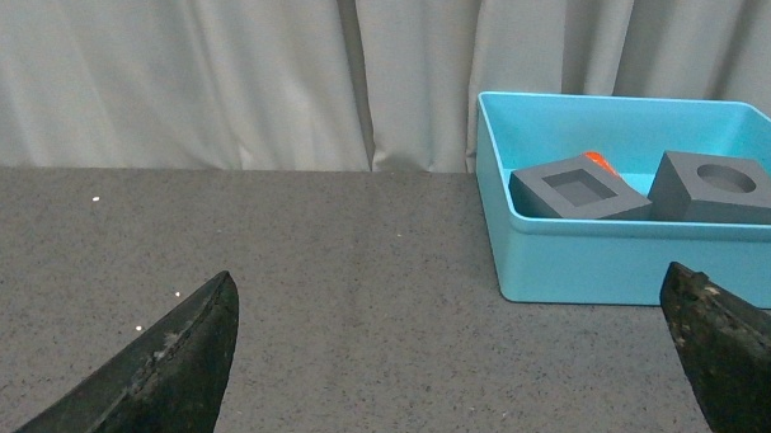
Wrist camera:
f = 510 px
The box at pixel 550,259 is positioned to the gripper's right.
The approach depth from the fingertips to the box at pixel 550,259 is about 25.2 centimetres.
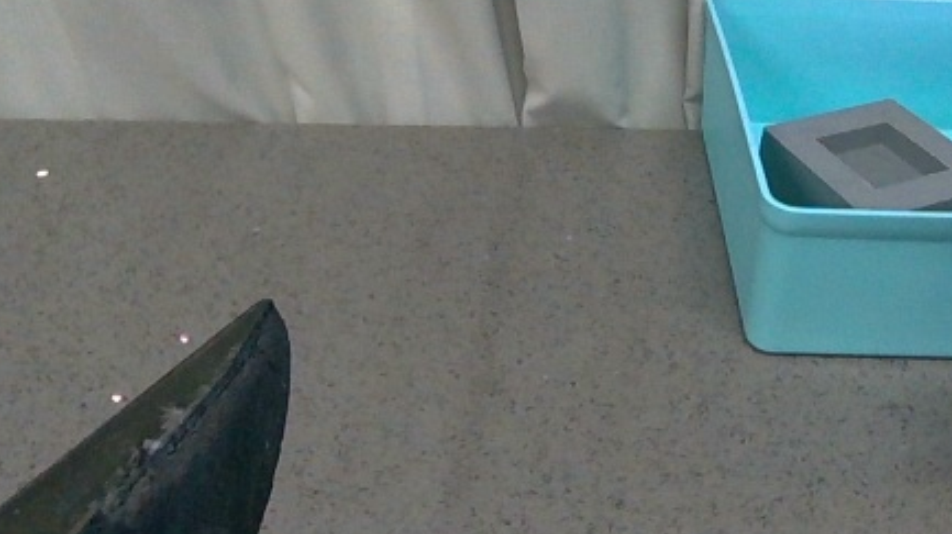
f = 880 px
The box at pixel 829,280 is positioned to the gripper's right.
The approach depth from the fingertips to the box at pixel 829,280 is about 25.1 centimetres.
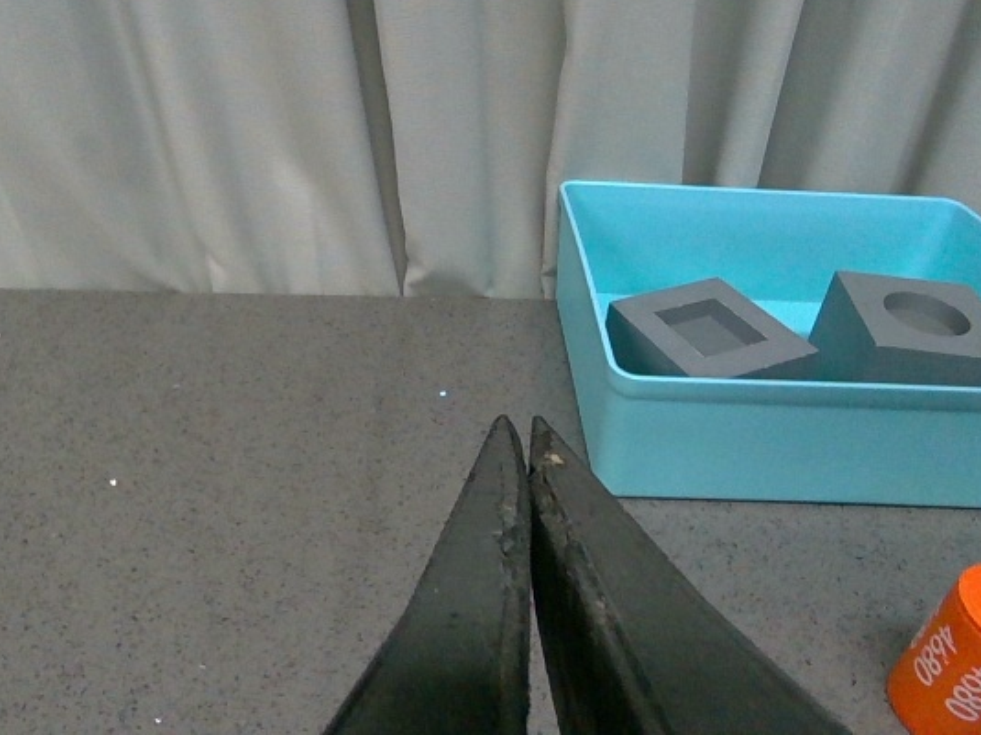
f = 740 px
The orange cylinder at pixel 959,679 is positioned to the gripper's right.
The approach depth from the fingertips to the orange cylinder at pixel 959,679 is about 10.7 centimetres.
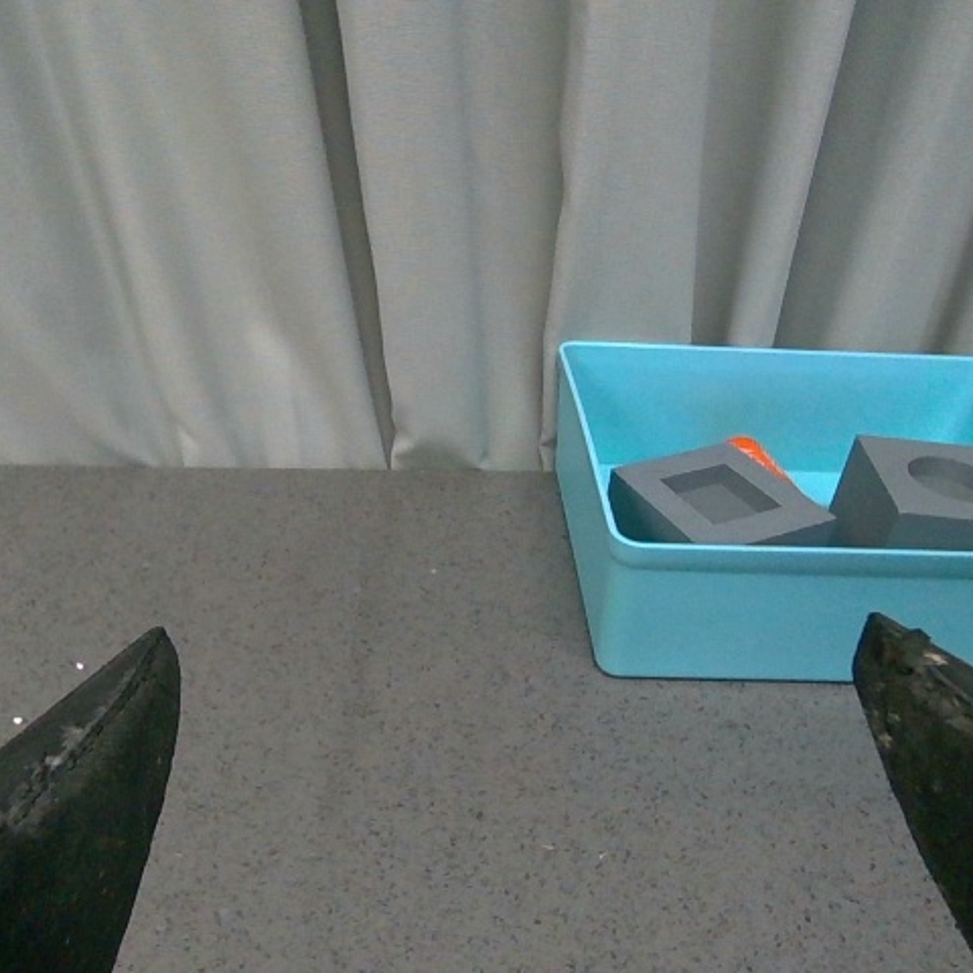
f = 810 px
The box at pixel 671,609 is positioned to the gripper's right.
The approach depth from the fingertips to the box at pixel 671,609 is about 25.2 centimetres.
